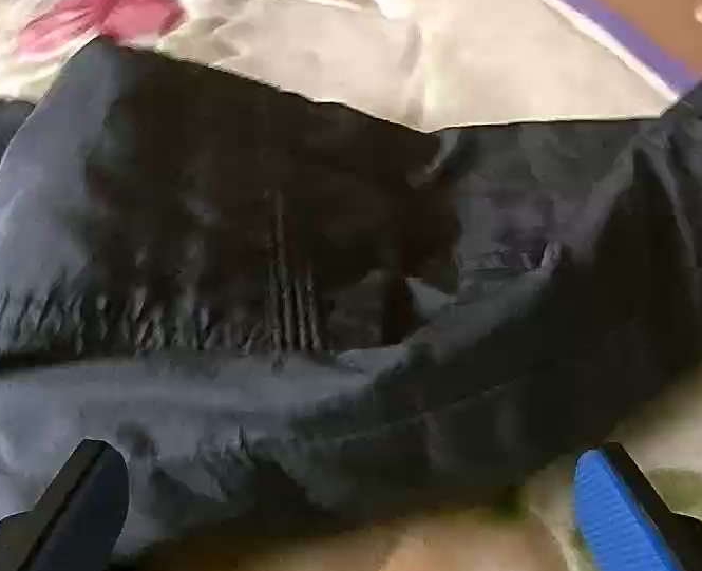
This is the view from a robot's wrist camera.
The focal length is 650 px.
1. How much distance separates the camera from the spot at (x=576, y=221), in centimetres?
14.6 cm.
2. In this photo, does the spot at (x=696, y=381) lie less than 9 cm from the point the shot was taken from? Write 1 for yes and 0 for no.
0
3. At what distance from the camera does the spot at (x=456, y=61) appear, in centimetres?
26.5 cm.
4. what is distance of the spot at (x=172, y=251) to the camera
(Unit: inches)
6.3 in.
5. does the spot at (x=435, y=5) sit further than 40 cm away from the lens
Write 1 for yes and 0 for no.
0
